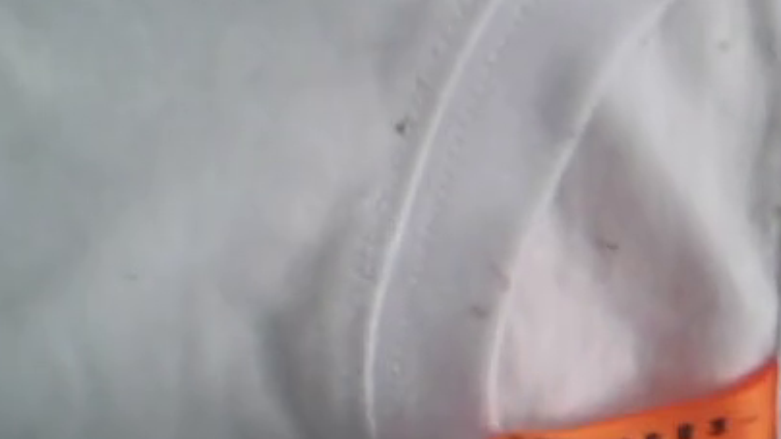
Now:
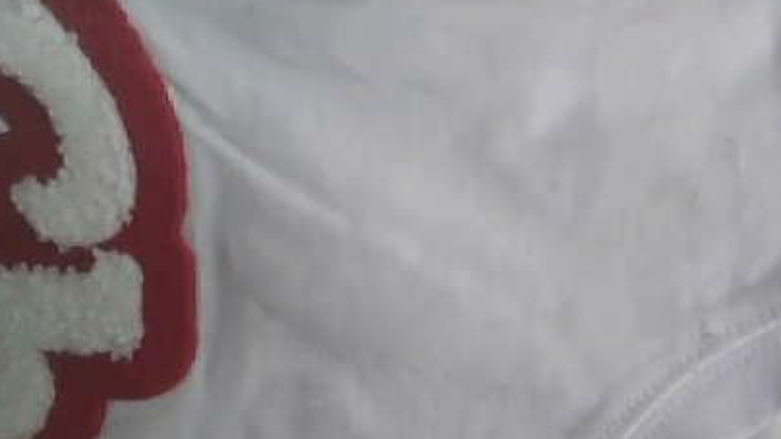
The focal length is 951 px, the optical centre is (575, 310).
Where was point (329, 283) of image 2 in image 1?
out of view
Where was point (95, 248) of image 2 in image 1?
out of view
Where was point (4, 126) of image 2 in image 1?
out of view
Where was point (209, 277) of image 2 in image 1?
out of view
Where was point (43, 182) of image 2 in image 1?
out of view
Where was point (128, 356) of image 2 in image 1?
out of view
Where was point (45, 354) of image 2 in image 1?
out of view
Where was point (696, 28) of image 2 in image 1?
out of view
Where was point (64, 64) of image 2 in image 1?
out of view
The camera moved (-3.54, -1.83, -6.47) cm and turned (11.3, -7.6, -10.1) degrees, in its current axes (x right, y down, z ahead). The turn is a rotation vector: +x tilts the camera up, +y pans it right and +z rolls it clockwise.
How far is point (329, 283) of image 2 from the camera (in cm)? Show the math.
Match in image 1: out of view, so can't triangulate
Estimated depth ≈ 19.9 cm
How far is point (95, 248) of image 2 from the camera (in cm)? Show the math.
Match in image 1: out of view, so can't triangulate
Estimated depth ≈ 20.1 cm
